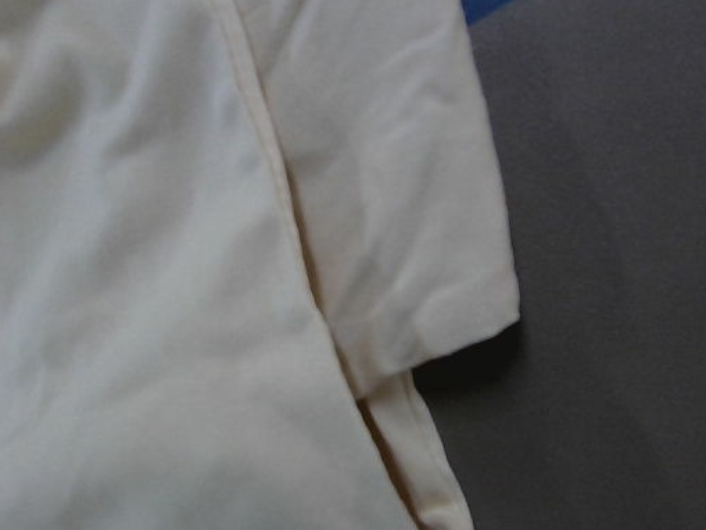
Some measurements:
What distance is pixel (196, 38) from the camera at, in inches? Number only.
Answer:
5.8
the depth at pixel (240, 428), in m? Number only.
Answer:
0.148
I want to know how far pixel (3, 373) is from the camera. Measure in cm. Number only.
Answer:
17.4
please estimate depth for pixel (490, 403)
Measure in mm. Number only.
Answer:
148
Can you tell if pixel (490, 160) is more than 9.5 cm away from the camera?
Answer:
Yep.
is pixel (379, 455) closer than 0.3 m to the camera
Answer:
Yep.
